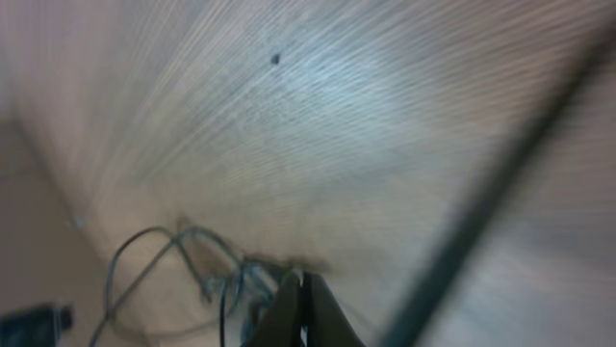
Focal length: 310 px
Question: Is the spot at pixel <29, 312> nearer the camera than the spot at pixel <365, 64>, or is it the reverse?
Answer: The spot at pixel <365, 64>

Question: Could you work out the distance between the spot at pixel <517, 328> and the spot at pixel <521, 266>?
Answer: Approximately 29 mm

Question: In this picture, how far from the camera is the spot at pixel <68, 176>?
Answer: Approximately 548 mm

